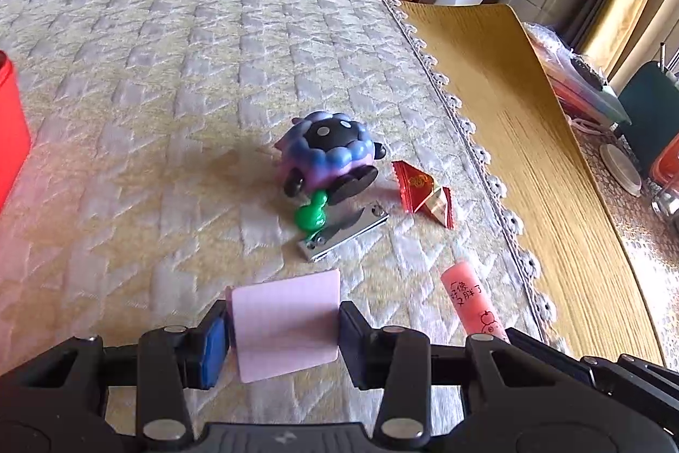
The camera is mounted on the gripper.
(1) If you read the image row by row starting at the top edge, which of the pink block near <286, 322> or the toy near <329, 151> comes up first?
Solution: the toy
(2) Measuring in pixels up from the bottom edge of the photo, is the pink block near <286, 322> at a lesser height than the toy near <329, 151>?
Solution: yes
